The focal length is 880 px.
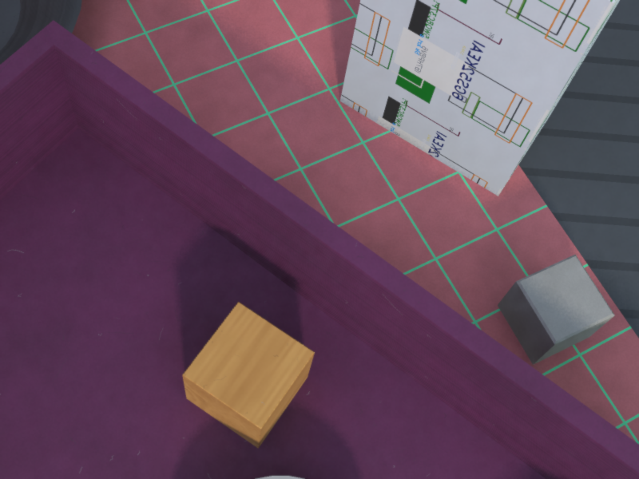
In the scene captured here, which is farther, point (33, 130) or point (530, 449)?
point (33, 130)

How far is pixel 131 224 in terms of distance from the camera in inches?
17.55

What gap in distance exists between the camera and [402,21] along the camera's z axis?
0.409 meters

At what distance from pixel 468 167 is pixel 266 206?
0.449ft

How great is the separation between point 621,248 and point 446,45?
15.4 cm

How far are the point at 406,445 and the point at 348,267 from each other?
3.79 inches

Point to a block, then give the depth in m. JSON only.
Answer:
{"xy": [248, 374], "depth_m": 0.377}

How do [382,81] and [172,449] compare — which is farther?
[382,81]

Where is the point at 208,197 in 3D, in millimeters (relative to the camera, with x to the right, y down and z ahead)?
(-53, -20, 419)

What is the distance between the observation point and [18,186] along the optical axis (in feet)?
1.473

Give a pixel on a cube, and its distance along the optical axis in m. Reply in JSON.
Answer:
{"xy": [554, 309], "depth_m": 0.413}

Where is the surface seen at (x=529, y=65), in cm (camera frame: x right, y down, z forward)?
(9.2, -7.6, 38.3)

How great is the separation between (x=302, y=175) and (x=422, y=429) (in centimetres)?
14.8

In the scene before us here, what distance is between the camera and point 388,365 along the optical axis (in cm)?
42.7

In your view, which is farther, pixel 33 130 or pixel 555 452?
pixel 33 130

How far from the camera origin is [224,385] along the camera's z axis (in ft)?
1.227

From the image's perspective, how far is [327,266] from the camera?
0.389 metres

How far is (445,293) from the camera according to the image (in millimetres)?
449

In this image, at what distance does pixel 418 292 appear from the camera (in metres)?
0.366
